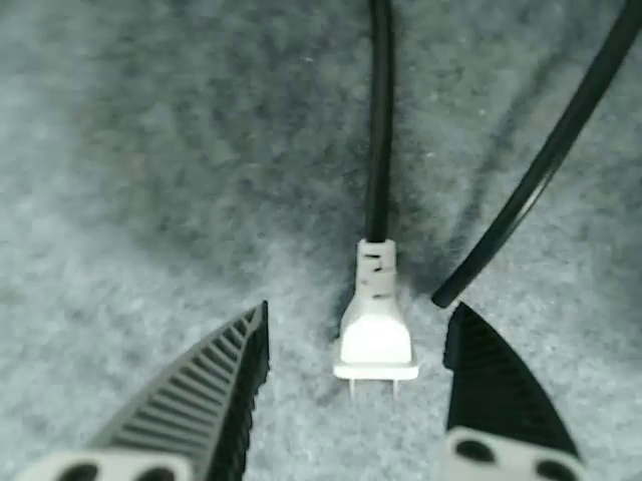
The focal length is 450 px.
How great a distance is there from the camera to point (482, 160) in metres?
0.130

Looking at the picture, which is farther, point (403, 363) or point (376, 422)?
point (376, 422)

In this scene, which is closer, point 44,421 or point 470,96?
point 470,96

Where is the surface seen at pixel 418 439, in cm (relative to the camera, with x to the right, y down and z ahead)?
(3.6, 7.0, 16.3)

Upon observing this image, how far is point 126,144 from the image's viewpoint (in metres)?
0.136

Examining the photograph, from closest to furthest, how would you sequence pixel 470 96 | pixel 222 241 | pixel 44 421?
pixel 470 96 → pixel 222 241 → pixel 44 421

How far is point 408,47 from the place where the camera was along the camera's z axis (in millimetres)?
121

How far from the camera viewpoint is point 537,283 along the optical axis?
141mm

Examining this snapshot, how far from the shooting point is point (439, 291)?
140 millimetres

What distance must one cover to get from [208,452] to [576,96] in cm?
11.4

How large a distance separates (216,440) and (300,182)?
7.8 cm

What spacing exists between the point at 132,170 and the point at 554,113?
0.123 metres

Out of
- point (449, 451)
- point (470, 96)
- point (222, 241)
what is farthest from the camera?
point (222, 241)

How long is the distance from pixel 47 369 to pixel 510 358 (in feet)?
0.522

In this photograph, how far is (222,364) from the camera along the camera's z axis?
102mm

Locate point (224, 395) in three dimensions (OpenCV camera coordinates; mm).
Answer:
(-19, 31, 93)

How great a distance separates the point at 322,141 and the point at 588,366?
0.371ft

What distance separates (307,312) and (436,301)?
0.042 meters

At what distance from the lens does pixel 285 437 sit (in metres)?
0.169

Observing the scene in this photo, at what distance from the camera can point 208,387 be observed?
9.5 centimetres

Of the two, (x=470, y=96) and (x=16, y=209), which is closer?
(x=470, y=96)

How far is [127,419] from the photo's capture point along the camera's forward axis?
0.086m

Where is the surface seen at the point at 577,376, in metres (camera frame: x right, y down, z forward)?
(0.086, 0.044, 0.151)
